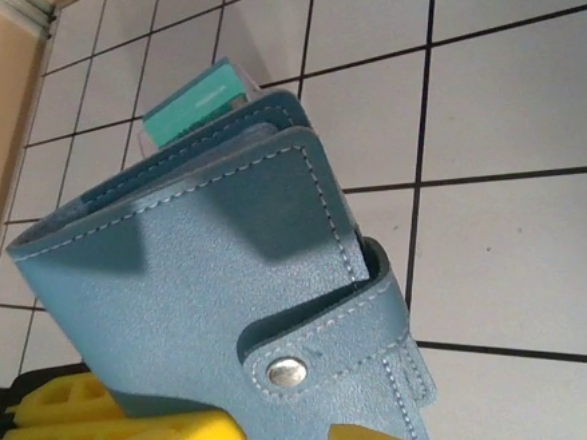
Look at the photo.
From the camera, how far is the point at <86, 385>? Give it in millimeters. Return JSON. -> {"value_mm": 152}
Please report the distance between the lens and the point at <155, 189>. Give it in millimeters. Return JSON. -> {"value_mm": 110}
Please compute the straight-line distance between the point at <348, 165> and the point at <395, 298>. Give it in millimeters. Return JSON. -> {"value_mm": 260}
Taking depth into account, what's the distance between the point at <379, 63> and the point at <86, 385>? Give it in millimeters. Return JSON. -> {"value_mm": 314}
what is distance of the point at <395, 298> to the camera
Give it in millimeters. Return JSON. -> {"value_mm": 125}
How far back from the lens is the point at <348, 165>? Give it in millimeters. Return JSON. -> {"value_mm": 378}
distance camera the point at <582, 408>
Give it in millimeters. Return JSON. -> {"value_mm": 263}
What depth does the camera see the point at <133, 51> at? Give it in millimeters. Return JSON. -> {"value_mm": 570}
